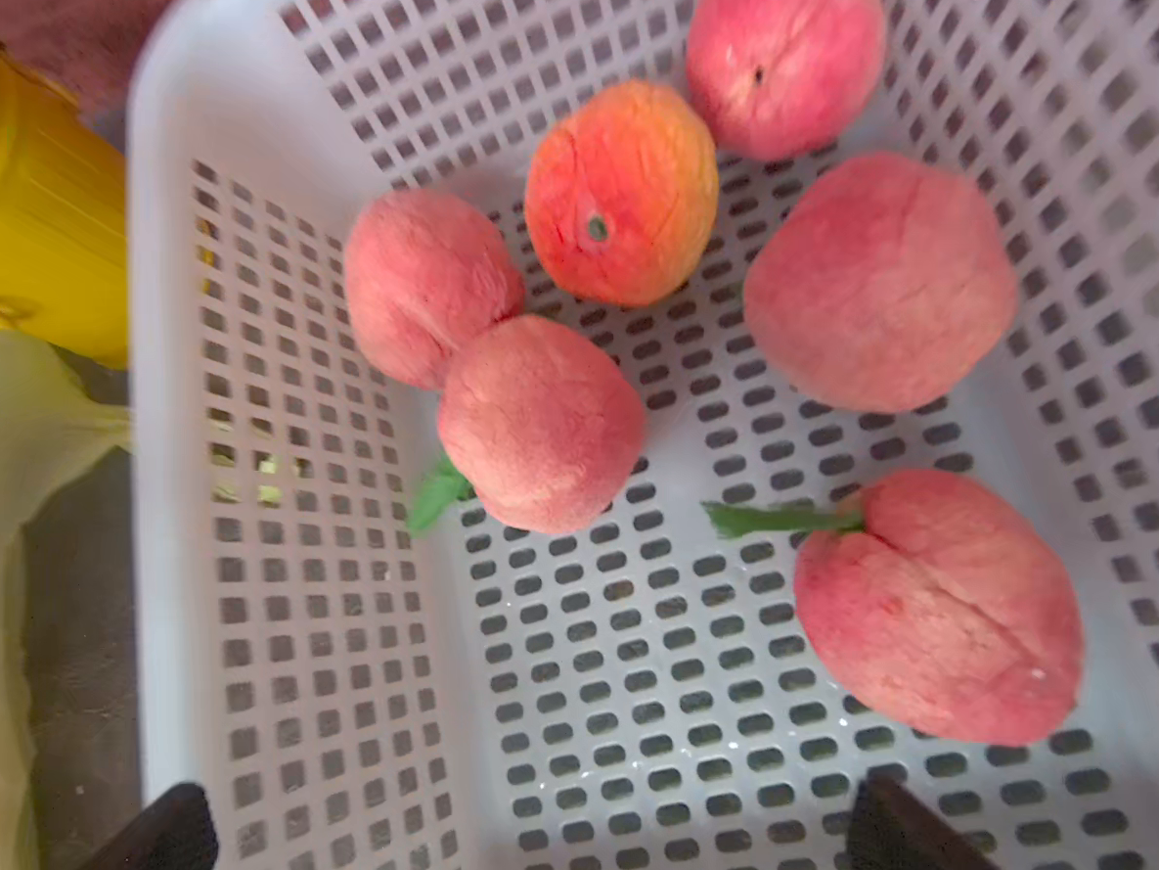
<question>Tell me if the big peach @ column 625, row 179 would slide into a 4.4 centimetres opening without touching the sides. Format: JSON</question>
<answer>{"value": false}</answer>
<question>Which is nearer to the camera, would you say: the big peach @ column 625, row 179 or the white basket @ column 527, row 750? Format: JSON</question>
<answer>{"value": "big peach"}</answer>
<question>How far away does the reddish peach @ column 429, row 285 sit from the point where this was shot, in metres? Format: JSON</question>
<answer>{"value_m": 0.220}</answer>
